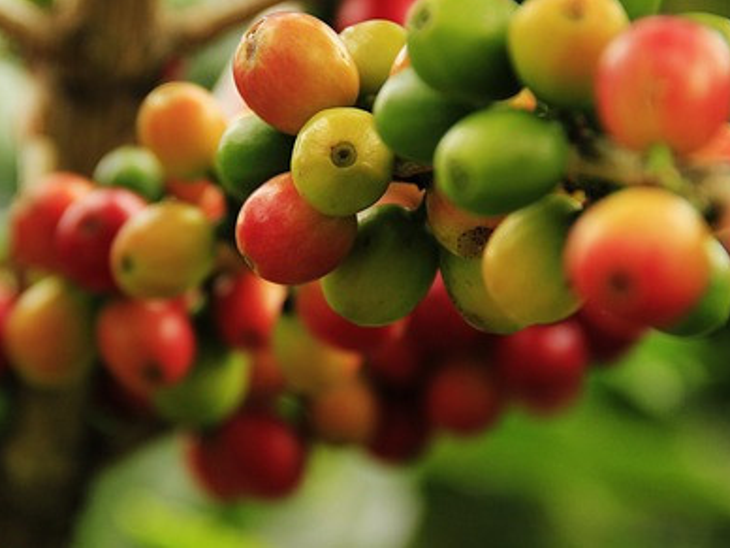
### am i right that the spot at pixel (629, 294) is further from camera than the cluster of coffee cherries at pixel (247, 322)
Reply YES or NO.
NO

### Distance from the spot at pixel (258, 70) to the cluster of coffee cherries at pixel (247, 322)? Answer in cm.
6.0 cm

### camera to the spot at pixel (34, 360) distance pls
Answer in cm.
26.2 cm

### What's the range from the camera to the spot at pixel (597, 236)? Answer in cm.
17.4 cm

